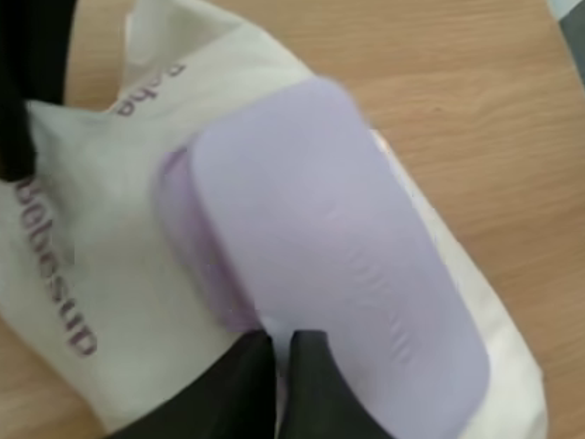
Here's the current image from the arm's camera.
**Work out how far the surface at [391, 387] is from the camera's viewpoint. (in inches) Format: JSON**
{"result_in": 5.4}

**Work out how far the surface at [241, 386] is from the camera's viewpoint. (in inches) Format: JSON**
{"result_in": 3.6}

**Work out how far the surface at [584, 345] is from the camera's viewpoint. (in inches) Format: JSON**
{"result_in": 10.2}

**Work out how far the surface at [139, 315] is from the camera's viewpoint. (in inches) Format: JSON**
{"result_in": 5.3}

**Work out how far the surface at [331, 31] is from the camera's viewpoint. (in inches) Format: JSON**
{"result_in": 10.4}

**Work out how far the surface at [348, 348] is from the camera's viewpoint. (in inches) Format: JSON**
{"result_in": 5.2}

